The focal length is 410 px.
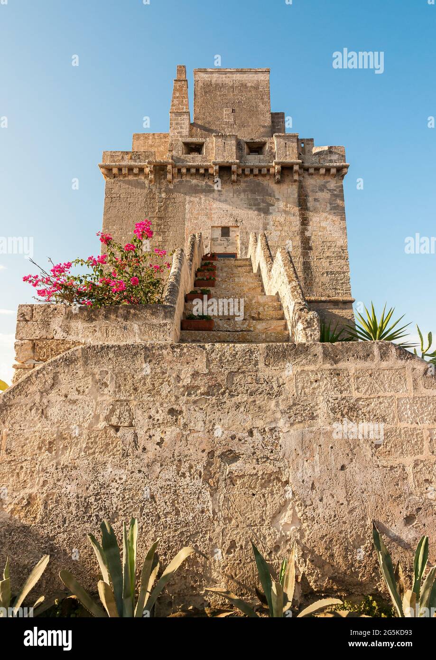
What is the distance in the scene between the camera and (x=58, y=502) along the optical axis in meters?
2.98

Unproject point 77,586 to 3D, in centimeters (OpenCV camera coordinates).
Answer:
(-87, 158, 253)

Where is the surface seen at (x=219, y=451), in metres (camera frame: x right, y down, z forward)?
(0.01, 0.90, 3.03)

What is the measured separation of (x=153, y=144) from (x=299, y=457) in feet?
50.8

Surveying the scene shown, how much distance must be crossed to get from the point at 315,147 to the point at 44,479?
1425cm

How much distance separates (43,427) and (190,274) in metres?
4.60

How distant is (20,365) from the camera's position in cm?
434

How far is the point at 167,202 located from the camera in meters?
13.9

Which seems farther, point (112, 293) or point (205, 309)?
point (205, 309)

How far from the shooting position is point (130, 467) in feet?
9.88

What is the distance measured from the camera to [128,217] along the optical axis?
1375cm

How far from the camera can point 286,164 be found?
1368 cm

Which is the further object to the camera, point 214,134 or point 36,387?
point 214,134

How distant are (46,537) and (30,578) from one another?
304mm

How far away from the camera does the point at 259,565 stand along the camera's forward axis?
2.69 metres

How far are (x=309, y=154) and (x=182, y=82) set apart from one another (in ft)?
19.5

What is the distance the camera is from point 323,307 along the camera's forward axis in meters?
13.0

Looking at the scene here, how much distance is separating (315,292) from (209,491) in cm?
1091

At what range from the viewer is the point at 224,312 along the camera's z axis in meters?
5.98

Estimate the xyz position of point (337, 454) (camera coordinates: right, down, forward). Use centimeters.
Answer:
(87, 91, 301)

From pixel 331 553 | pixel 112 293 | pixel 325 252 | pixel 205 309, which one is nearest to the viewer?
pixel 331 553
